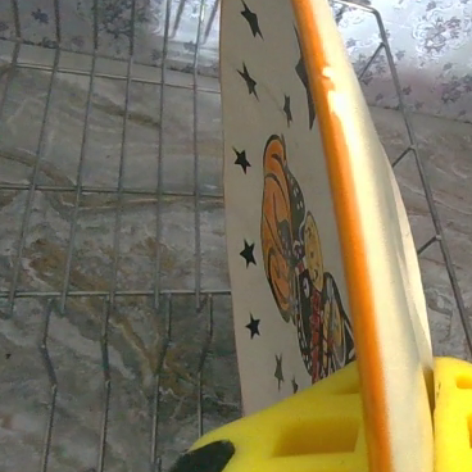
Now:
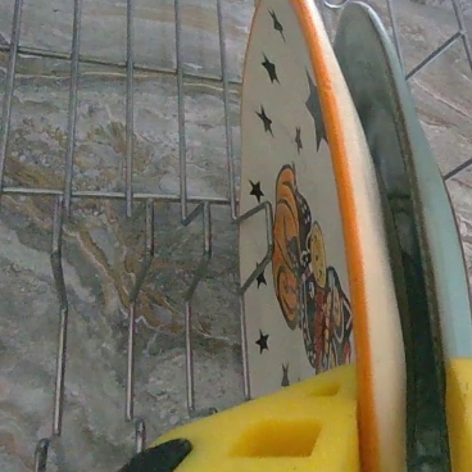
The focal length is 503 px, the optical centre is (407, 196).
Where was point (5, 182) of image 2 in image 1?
[70, 289]
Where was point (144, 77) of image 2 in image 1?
[172, 200]
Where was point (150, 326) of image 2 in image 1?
[176, 396]
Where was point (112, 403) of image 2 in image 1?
[146, 459]
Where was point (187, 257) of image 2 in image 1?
[205, 340]
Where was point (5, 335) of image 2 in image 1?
[69, 406]
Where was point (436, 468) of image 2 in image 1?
moved
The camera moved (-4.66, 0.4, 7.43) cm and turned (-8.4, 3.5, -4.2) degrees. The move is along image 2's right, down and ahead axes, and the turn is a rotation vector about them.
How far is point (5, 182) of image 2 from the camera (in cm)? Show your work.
Same point in image 1: (70, 289)
Lens distortion: too large to triangulate
Depth by eye: about 24.4 cm
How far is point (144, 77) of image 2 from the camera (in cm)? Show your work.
Same point in image 1: (172, 200)
Lens distortion: small
Without the rotation = (172, 200) rotated by (8.4, -3.5, 4.2) degrees = (133, 106)
Disparity in y = 106 - 77 = 29 px
Pixels from centre = 106 - 196 = -90 px
Depth = (focal length * move down - pixels from centre * move ahead) / disparity = (503 * 0.4 - (-90) * 7.43) / 29 = (201.2 - (-668.7)) / 29 = 869.9 / 29 = 30.0 cm
